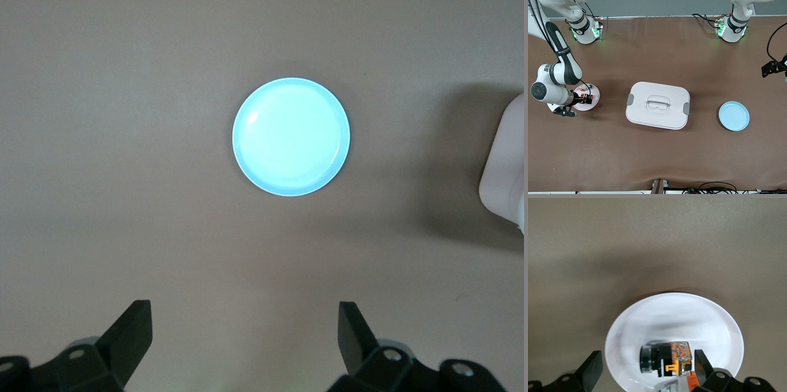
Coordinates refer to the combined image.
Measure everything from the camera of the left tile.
Input: Give the depth of the light blue plate at (290, 137) relative to the camera.
Output: 20.2 inches
Input: what is distance between the light blue plate at (290, 137) and the white box at (508, 163)
Output: 12.2 inches
Input: What is the distance between the camera and the spot at pixel (477, 269)?
Output: 21.5 inches
Input: Depth reading at the white box at (508, 163)?
Output: 17.2 inches
Input: So is the spot at pixel (181, 122) further from the camera than 9 inches, would you say? Answer yes or no.
Output: Yes
